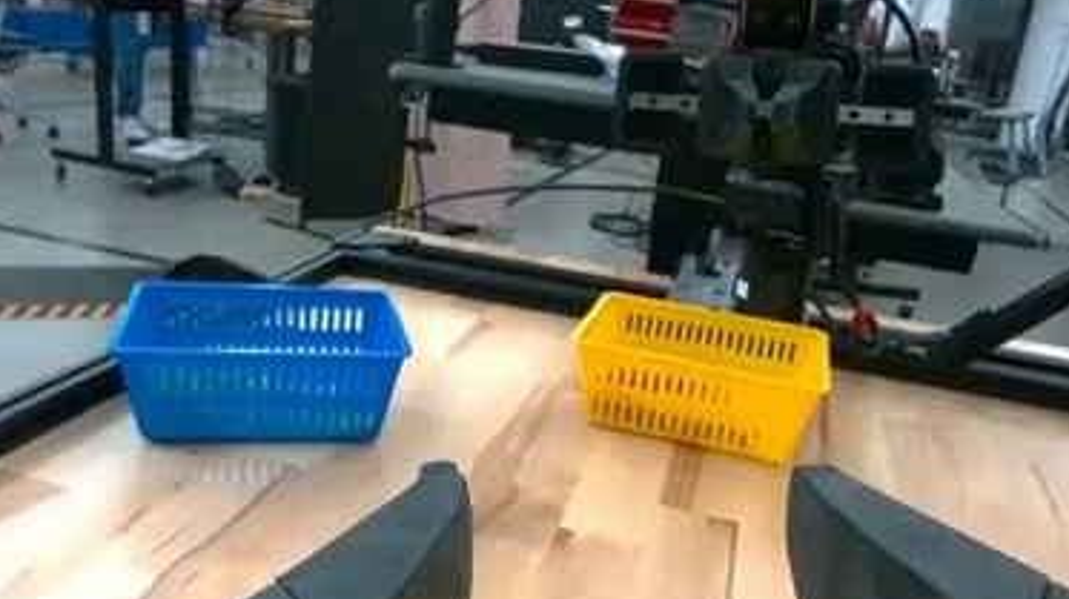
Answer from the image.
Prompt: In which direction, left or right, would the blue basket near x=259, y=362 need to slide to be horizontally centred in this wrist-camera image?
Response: Right.

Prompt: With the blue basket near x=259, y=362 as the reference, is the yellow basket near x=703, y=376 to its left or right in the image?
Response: Right.

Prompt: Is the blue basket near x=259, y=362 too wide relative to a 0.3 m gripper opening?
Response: No.

